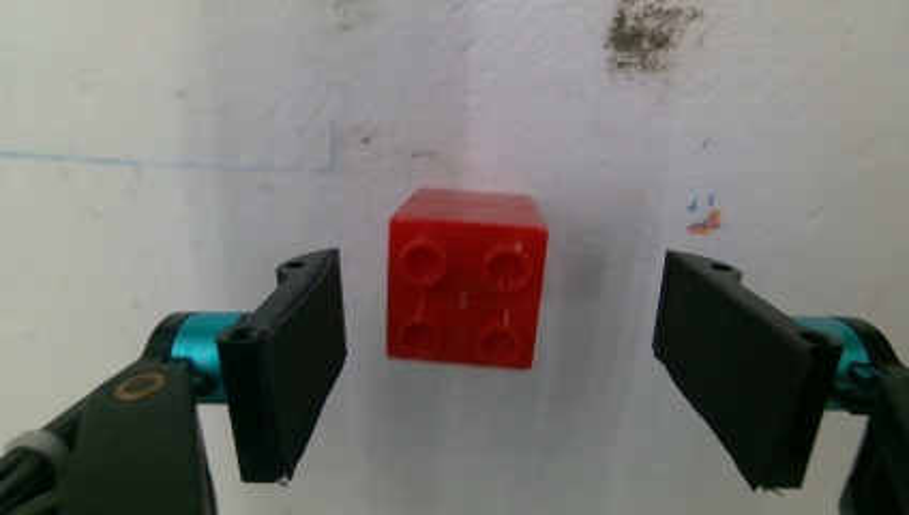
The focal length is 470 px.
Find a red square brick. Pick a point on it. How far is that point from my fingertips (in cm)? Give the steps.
Where the fingertips would meet: at (494, 288), depth ≈ 11.4 cm
Red square brick: at (466, 282), depth ≈ 9.2 cm
Ahead = object depth - fingertip depth = 9.2 - 11.4 = -2.2 cm
Right of the fingertips ≈ -0.7 cm
Down from the fingertips ≈ -0.3 cm
Distance = sqrt(ahead^2 + right^2 + down^2) = sqrt((-2.2)^2 + (-0.7)^2 + (-0.3)^2) = 2.3 cm
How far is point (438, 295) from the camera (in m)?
0.093
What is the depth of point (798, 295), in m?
0.129
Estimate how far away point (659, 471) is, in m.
0.147
